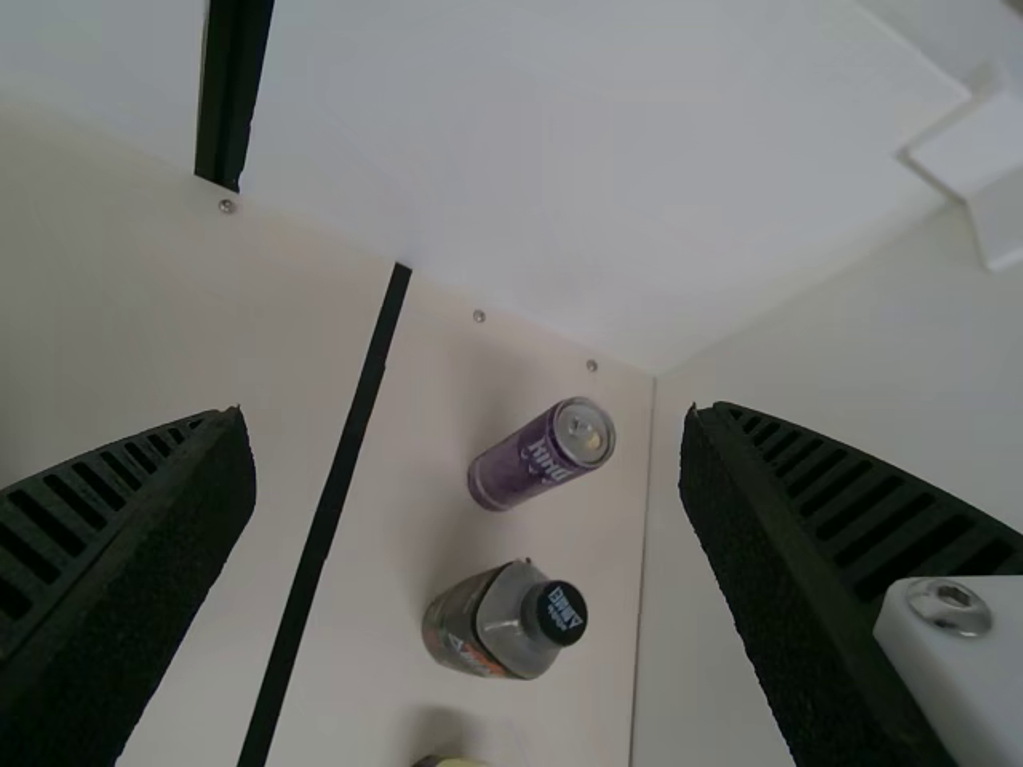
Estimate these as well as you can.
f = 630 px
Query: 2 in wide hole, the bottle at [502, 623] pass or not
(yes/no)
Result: no
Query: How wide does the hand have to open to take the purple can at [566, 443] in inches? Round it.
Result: 2
